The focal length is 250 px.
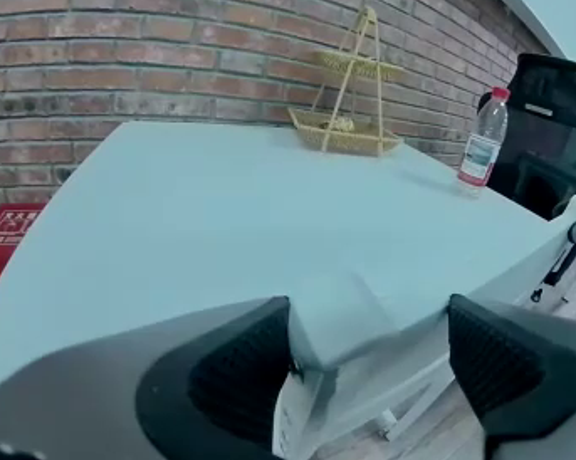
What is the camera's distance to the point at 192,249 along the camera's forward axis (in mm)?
194

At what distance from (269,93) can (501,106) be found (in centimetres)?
54.6

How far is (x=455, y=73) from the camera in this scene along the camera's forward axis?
69.8cm

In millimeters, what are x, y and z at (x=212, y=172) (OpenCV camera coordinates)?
(-94, -68, 316)

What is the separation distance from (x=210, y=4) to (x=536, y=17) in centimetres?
123.9

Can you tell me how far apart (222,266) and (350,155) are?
43.3cm

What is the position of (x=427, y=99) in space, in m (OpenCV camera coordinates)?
(0.489, -0.468, 0.740)

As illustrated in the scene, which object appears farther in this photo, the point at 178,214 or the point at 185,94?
the point at 185,94

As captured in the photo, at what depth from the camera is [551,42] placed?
0.582m

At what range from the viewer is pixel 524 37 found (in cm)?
64.2

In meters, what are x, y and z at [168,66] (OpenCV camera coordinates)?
(-0.297, -0.352, 0.516)

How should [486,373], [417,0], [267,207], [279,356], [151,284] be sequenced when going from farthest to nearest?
[417,0] → [267,207] → [151,284] → [279,356] → [486,373]

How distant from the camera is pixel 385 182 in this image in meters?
0.427

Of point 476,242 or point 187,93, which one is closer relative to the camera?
point 476,242

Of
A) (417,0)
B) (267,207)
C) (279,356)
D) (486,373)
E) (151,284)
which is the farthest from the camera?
(417,0)

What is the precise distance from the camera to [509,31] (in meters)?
0.614

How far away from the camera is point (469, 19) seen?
566 millimetres

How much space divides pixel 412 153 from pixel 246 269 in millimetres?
617

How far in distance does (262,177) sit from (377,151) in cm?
31.9

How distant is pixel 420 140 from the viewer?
2.754 ft

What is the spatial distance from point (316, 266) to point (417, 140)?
87.3 cm

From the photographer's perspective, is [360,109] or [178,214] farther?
[360,109]

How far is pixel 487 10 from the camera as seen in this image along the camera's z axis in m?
0.549
